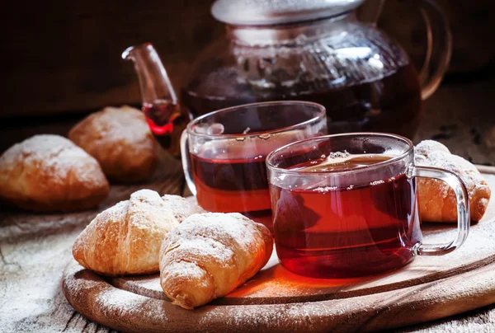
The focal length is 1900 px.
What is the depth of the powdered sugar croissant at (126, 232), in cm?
108.6
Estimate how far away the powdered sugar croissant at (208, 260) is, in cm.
104.4
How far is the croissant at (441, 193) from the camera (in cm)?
109.5
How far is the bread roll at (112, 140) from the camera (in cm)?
134.1
